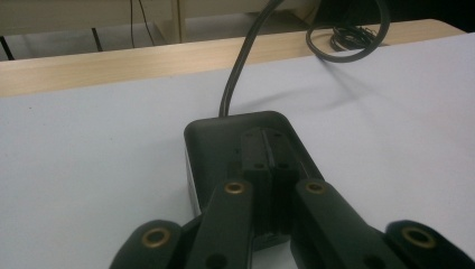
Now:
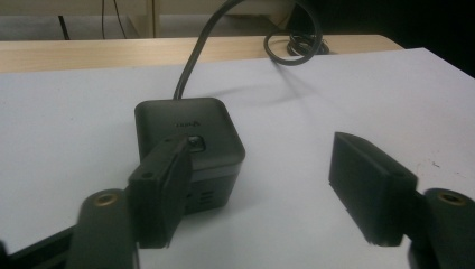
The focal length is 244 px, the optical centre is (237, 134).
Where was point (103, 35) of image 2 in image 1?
[133, 43]
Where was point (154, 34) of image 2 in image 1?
[180, 38]
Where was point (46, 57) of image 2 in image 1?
[82, 72]
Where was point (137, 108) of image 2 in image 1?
[186, 130]
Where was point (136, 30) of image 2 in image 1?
[162, 36]
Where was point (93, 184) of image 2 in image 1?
[138, 216]
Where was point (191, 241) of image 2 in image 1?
out of view
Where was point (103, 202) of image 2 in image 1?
on the gripper
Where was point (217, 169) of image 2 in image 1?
hidden
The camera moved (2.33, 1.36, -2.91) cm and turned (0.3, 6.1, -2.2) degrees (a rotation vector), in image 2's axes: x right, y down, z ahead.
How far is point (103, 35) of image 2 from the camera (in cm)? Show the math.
Match in image 1: (133, 43)
Lens distortion: small
Without the rotation = (133, 43) rotated by (-0.3, -6.1, 2.2) degrees = (105, 35)
Parallax in x = 105 - 103 = 2 px, too small to triangulate
Depth by eye ≈ 132.1 cm
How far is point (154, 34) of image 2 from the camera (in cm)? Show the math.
Match in image 1: (180, 38)
Lens distortion: small
Without the rotation = (180, 38) rotated by (-0.3, -6.1, 2.2) degrees = (156, 34)
Parallax in x = 156 - 154 = 2 px, too small to triangulate
Depth by eye ≈ 131.9 cm
